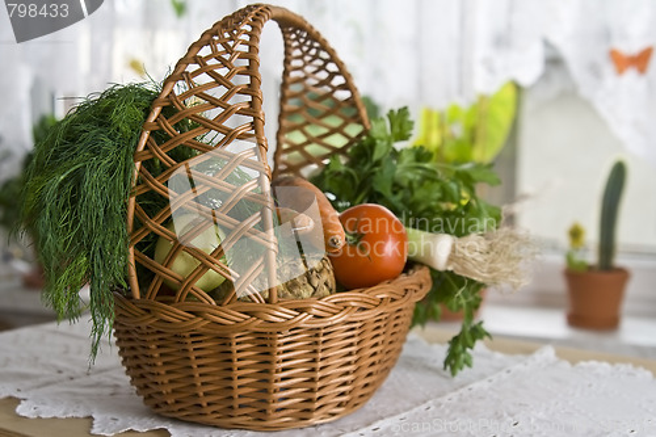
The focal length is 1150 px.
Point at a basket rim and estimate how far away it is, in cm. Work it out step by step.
Pixel: (277, 310)
Edge pixels: (114, 323), (427, 291)
Size in the image = √((427 − 114)² + (323 − 291)²) = 315 px
Real size ≈ 25.8 cm
Distance from the camera = focal length × real size / size in the image = 1150 × 25.8 / 315 = 94.2 cm
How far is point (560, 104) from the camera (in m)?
1.927
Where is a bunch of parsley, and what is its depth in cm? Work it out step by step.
Pixel: (421, 210)
Edge pixels: (371, 121), (487, 333)
Size in the image = √((487 − 371)² + (333 − 121)²) = 242 px
Real size ≈ 24.9 cm
Distance from the camera = focal length × real size / size in the image = 1150 × 24.9 / 242 = 118.3 cm
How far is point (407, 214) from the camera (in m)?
1.171
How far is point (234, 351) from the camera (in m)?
0.943
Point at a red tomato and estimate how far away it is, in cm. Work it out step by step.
Pixel: (370, 247)
Edge pixels: (356, 288), (383, 206)
Size in the image = √((383 − 356)² + (288 − 206)²) = 86 px
Real size ≈ 7.7 cm
Distance from the camera = focal length × real size / size in the image = 1150 × 7.7 / 86 = 103.0 cm
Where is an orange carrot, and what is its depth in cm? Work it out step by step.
Pixel: (307, 200)
Edge pixels: (284, 176), (345, 242)
Size in the image = √((345 − 284)² + (242 − 176)²) = 90 px
Real size ≈ 7.9 cm
Distance from the camera = focal length × real size / size in the image = 1150 × 7.9 / 90 = 100.9 cm
